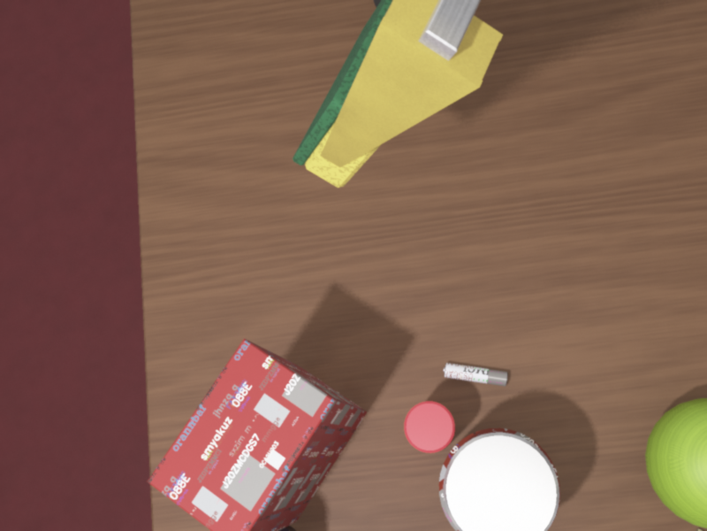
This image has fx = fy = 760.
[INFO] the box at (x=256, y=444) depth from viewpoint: 40.5 cm.
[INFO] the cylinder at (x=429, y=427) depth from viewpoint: 48.2 cm.
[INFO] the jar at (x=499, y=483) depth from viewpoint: 43.3 cm.
